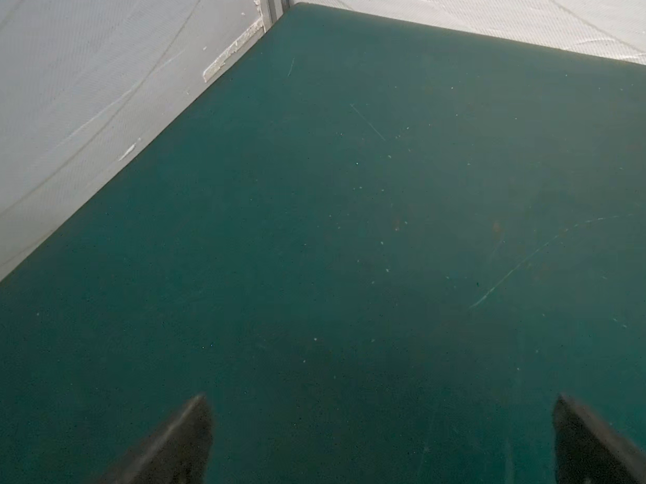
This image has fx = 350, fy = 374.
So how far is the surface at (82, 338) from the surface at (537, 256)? 0.245 meters
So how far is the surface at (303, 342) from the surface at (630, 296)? 0.179 meters
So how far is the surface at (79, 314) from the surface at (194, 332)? 0.062 meters
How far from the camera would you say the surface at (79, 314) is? 0.209 meters
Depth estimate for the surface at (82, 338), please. 0.200 meters
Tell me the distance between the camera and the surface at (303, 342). 0.181 meters
